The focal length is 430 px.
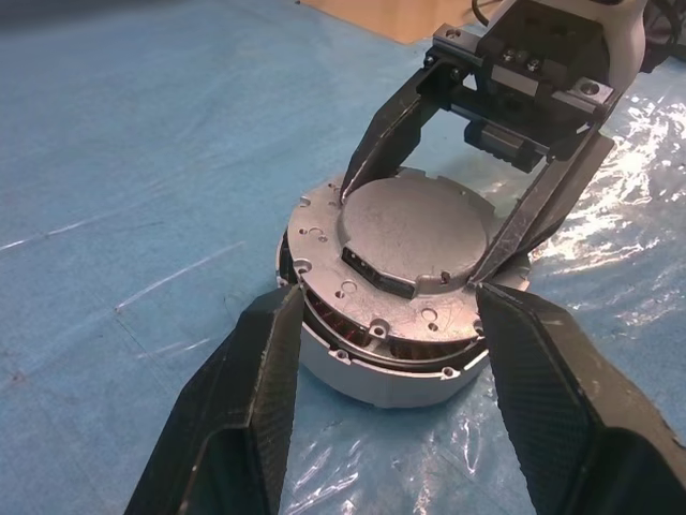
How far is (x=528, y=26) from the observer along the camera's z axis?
0.507 ft

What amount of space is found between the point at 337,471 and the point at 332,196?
0.100 meters

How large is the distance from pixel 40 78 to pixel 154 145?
0.139 metres

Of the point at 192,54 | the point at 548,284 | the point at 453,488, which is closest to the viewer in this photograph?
the point at 453,488

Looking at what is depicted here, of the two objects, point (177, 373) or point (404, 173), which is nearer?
point (177, 373)

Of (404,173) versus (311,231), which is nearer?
(311,231)

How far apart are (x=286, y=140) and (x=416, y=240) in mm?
158

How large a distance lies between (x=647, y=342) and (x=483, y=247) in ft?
0.354

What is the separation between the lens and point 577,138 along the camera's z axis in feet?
0.486

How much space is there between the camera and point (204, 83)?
32.3 centimetres

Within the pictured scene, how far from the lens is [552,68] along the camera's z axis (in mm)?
147

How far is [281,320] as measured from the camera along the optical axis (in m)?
0.083

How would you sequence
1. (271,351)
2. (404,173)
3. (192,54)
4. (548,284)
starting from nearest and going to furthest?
1. (271,351)
2. (404,173)
3. (548,284)
4. (192,54)

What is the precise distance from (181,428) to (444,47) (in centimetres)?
16.6

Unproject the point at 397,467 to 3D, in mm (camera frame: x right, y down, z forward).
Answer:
(19, 71, 145)

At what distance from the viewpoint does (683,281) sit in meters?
0.217

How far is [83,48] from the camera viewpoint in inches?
13.93

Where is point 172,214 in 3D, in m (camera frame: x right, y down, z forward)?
(-0.087, -0.024, 0.216)

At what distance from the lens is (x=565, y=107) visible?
5.92 inches

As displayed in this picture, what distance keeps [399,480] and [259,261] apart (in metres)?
0.110

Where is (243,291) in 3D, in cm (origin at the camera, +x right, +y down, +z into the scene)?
(-4.3, 1.3, 18.6)

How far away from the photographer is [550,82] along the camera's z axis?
0.484 ft

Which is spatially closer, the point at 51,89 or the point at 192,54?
the point at 51,89
